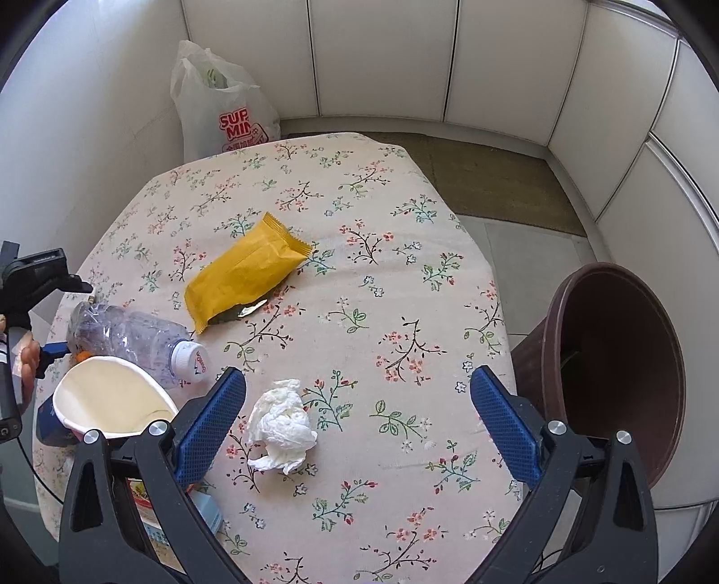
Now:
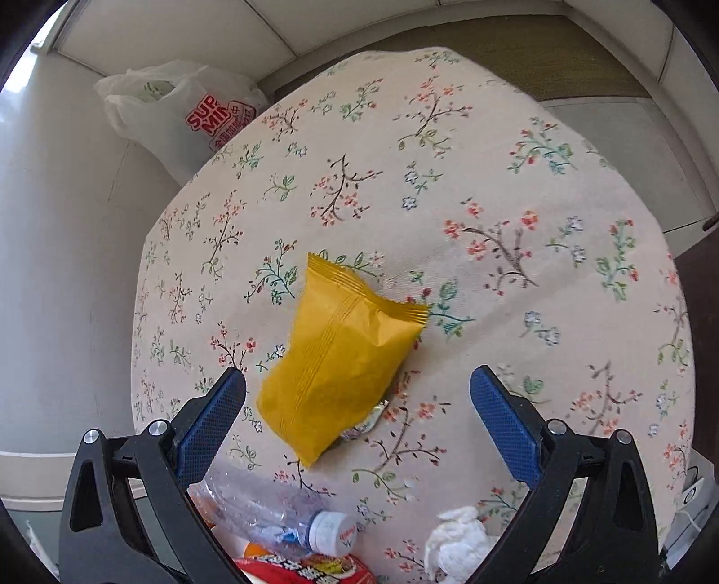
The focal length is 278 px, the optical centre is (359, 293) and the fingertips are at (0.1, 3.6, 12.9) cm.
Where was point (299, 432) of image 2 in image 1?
[210, 295]
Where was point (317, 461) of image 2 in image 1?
[207, 329]
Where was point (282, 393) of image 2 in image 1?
[211, 272]
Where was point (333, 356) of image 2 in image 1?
[254, 255]
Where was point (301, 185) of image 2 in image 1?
[278, 187]
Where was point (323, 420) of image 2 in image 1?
[230, 290]
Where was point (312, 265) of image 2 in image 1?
[265, 218]
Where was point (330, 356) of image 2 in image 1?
[253, 254]
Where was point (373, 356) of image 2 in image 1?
[275, 261]
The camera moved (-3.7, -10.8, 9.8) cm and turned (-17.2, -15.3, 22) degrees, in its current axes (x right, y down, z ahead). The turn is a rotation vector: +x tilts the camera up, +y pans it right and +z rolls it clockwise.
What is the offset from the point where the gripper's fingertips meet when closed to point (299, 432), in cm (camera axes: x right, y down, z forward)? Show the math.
In image 1: (210, 295)
Lens distortion: large, but it mostly cancels out here
With the camera's turn undone = (210, 295) rotated by (17.2, 15.3, -22) degrees = (288, 254)
Parallax in y = 254 − 432 = -178 px
Pixels from centre = 254 − 293 = -39 px
Depth = (focal length × move down − pixels from centre × move ahead) / parallax = (278 × (-10.8) − (-39) × 9.8) / (-178) = (-3002.4 − (-382.2)) / (-178) = -2620.2 / (-178) = 14.7 cm
Right of the camera ≈ -3.6 cm
Down from the camera ≈ 8.3 cm
Offset = (right, down, depth) − fingertips = (-3.6, 8.3, 14.7) − (0.1, 3.6, 12.9) = (-3.7, 4.7, 1.8) cm
Would closing now pinch that exact spot? no
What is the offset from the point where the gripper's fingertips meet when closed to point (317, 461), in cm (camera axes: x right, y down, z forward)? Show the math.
In image 1: (207, 329)
Lens distortion: large, but it mostly cancels out here
With the camera's turn undone = (207, 329) rotated by (17.2, 15.3, -22) degrees = (300, 282)
Parallax in y = 282 − 461 = -179 px
Pixels from centre = 282 − 293 = -11 px
Depth = (focal length × move down − pixels from centre × move ahead) / parallax = (278 × (-10.8) − (-11) × 9.8) / (-179) = (-3002.4 − (-107.8)) / (-179) = -2894.6 / (-179) = 16.2 cm
Right of the camera ≈ -2.8 cm
Down from the camera ≈ 11.4 cm
Offset = (right, down, depth) − fingertips = (-2.8, 11.4, 16.2) − (0.1, 3.6, 12.9) = (-2.9, 7.8, 3.3) cm
Would closing now pinch that exact spot? no
